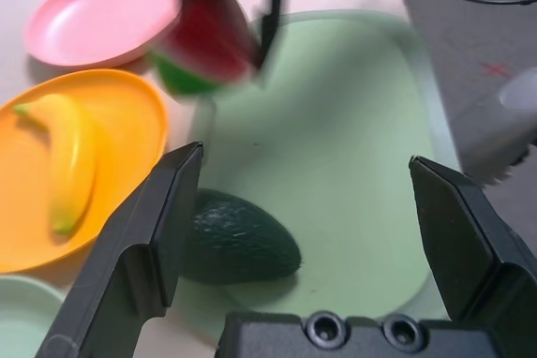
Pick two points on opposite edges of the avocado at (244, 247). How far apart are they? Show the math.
True span ≈ 4.6 cm
Edges: (236, 282), (254, 205)
Apparent span = sqrt((254 - 236)^2 + (282 - 205)^2) = 79 px
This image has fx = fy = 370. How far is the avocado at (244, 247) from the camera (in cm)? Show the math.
Depth = focal length * true span / apparent span = 370 * 4.6 / 79 = 21.5 cm
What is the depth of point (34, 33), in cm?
42.9
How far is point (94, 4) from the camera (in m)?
0.483
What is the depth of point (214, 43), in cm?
24.5
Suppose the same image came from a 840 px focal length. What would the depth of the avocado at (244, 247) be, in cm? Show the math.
Depth = focal length * true span / apparent span = 840 * 4.6 / 79 = 48.9 cm
